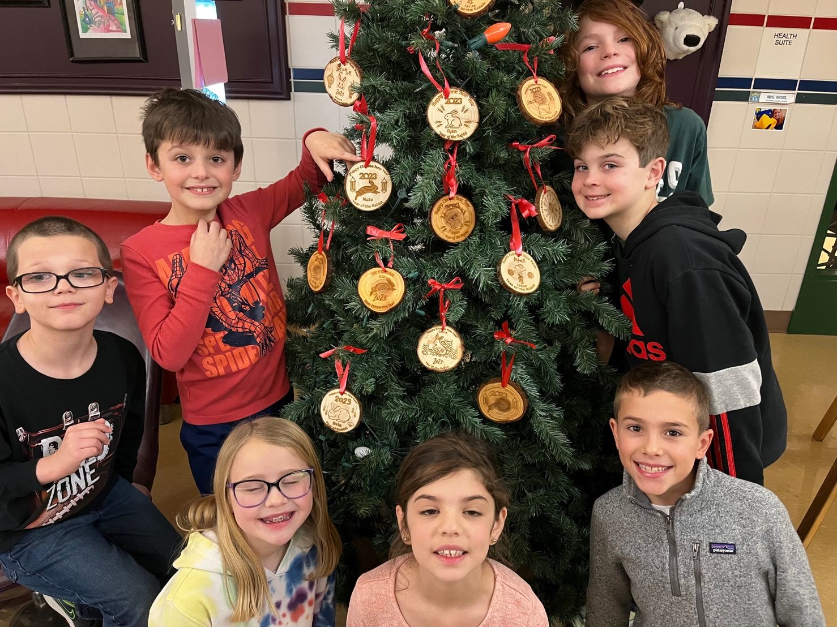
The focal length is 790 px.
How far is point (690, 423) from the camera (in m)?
1.135
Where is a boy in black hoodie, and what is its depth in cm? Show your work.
Pixel: (680, 282)
Edges: (597, 104), (771, 462)
Apparent size = √((771 − 597)² + (462 − 104)²) = 398 px
Physical size ≈ 61.0 cm
Distance = focal length × physical size ÷ apparent size = 790 × 61.0 ÷ 398 = 121.1 cm
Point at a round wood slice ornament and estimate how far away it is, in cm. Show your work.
Pixel: (453, 115)
Edges: (430, 101), (475, 128)
Apparent size = √((475 − 430)² + (128 − 101)²) = 52 px
Physical size ≈ 7.4 cm
Distance = focal length × physical size ÷ apparent size = 790 × 7.4 ÷ 52 = 112.4 cm
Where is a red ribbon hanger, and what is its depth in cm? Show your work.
Pixel: (439, 65)
Edges: (427, 18), (445, 97)
Apparent size = √((445 − 427)² + (97 − 18)²) = 81 px
Physical size ≈ 11.3 cm
Distance = focal length × physical size ÷ apparent size = 790 × 11.3 ÷ 81 = 110.2 cm
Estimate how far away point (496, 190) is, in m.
1.133
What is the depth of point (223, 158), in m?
1.329
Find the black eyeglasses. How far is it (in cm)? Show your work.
Pixel: (54, 279)
Edges: (12, 283), (107, 275)
Apparent size = √((107 − 12)² + (283 − 275)²) = 95 px
Physical size ≈ 14.2 cm
Distance = focal length × physical size ÷ apparent size = 790 × 14.2 ÷ 95 = 118.1 cm
